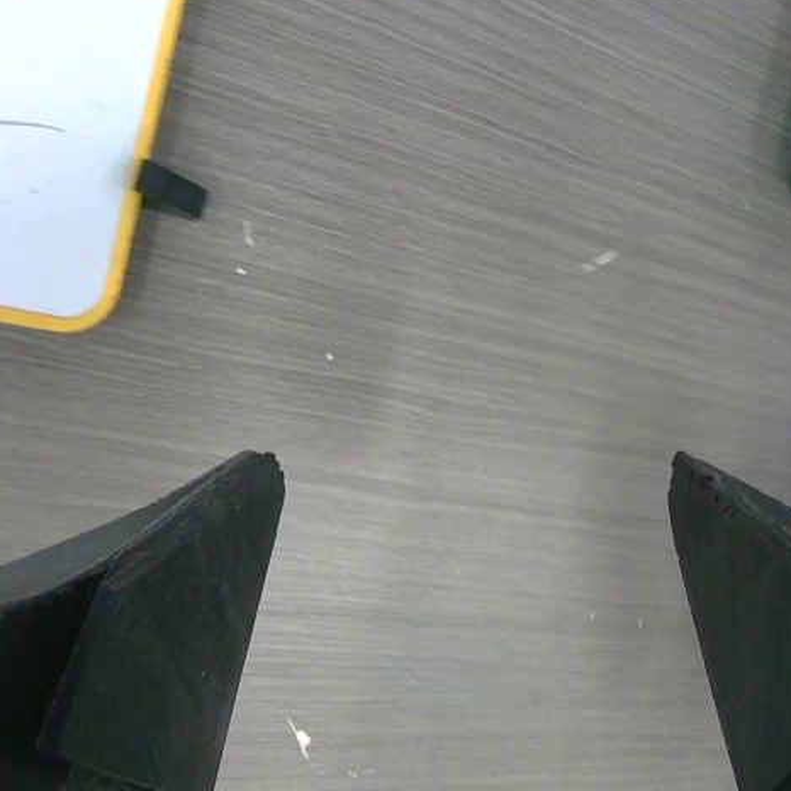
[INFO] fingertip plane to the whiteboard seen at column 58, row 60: 16.5 cm
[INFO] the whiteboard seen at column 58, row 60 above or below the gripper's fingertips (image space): Above
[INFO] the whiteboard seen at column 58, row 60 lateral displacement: Left 15.2 cm
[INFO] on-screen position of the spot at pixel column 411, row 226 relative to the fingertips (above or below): Above
